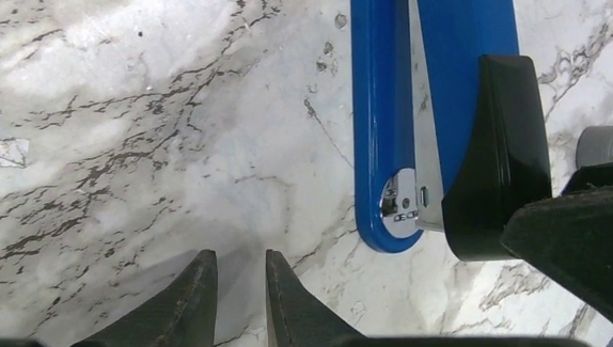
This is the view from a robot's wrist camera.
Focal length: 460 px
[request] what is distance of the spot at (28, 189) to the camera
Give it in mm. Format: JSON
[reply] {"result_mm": 116}
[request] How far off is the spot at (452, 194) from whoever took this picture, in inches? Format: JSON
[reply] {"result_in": 6.1}
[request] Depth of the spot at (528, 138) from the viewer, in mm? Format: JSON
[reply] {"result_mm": 148}
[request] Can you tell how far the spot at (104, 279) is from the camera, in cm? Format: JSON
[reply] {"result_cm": 12.9}
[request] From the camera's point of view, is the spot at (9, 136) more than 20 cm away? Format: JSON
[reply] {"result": false}
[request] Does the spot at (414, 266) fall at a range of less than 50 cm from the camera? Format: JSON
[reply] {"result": true}
